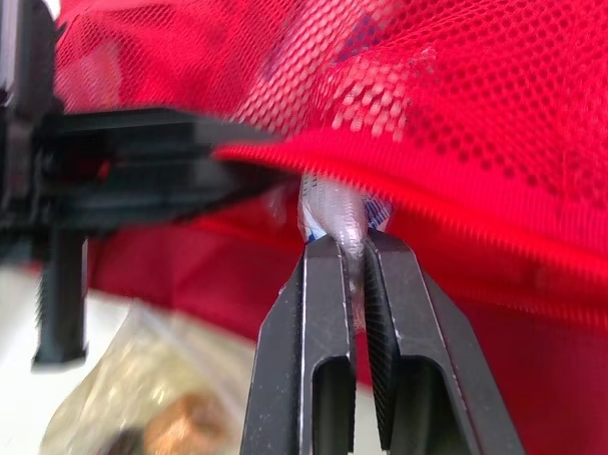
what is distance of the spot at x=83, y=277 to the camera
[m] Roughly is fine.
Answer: I'd estimate 0.12 m.
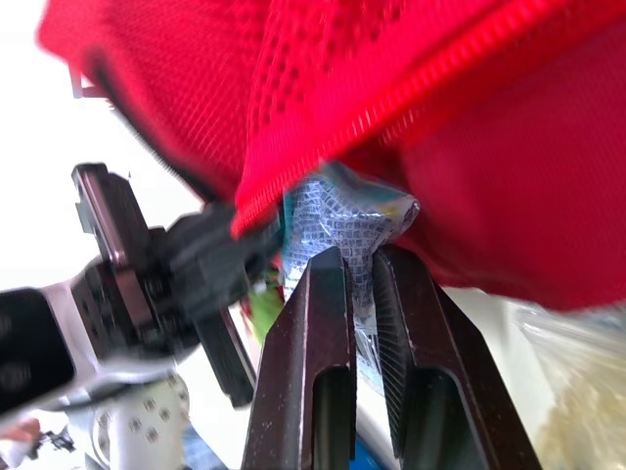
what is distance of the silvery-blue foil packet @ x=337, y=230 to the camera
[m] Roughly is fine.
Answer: I'd estimate 0.09 m.
